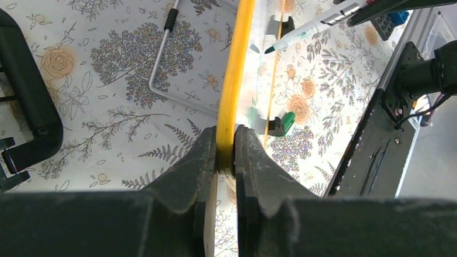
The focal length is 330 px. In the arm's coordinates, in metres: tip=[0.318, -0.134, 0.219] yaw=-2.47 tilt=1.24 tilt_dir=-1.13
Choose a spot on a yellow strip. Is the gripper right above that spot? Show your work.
Yellow strip: pixel (225, 131)
Going straight down, the gripper lands at: (113, 167)
Gap right in the picture ≈ -0.016 m (measured parallel to the ground, though from here the point appears right of the landing spot)
Gap up in the picture ≈ -0.004 m
Picture right, in the arm's axes = (cos(yaw), sin(yaw)) = (cos(-2.47), sin(-2.47)) = (-0.783, -0.622)
Picture up, in the arm's axes = (-sin(yaw), cos(yaw)) = (0.622, -0.783)
Move = gap right × picture right + gap up × picture up = -0.016 × (-0.783, -0.622) + (-0.004) × (0.622, -0.783) = (0.010, 0.013) m
Goal = tip + move = (0.318, -0.134) + (0.010, 0.013) = (0.328, -0.121) m
Distance to move = √(0.010² + 0.013²) = 0.016 m
Lined up (within 0.02 m)? 0.016 < 0.02, so yes
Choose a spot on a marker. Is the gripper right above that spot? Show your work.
Marker: pixel (341, 11)
Going straight down, the gripper lands at: (113, 167)
Gap right in the picture ≈ 0.073 m
Gap up in the picture ≈ 0.082 m
Picture right, in the arm's axes = (cos(yaw), sin(yaw)) = (cos(-2.47), sin(-2.47)) = (-0.783, -0.622)
Picture up, in the arm's axes = (-sin(yaw), cos(yaw)) = (0.622, -0.783)
Move = gap right × picture right + gap up × picture up = 0.073 × (-0.783, -0.622) + 0.082 × (0.622, -0.783) = (-0.006, -0.110) m
Goal = tip + move = (0.318, -0.134) + (-0.006, -0.110) = (0.312, -0.244) m
Distance to move = √((-0.006)² + (-0.110)²) = 0.110 m
Lined up (within 0.02 m)? 0.110 ≥ 0.02, so no
